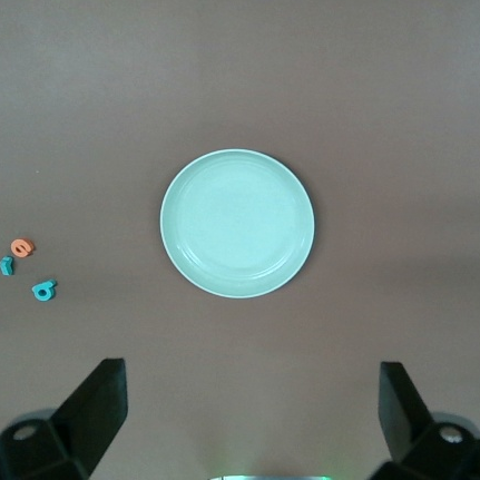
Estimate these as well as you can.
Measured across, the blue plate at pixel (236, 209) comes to 199 mm.
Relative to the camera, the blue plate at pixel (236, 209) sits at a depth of 572 mm.
